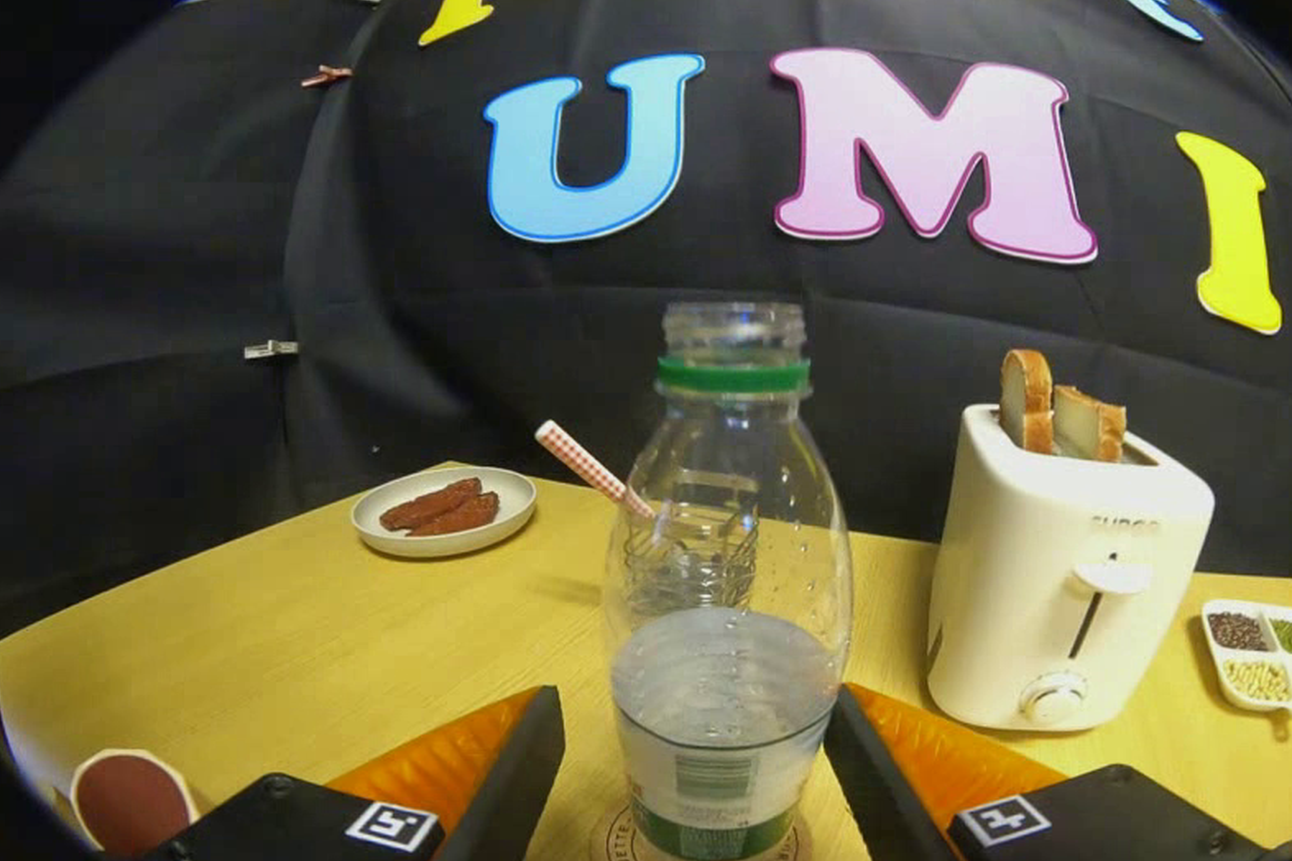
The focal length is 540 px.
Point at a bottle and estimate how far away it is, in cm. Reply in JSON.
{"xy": [730, 562], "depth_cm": 9.4}
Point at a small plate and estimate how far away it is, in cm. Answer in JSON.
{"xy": [497, 480], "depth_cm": 58.2}
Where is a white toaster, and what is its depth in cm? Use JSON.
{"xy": [1074, 534], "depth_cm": 17.3}
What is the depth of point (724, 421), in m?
0.094
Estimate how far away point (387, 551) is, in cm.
42.2
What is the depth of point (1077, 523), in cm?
17.2
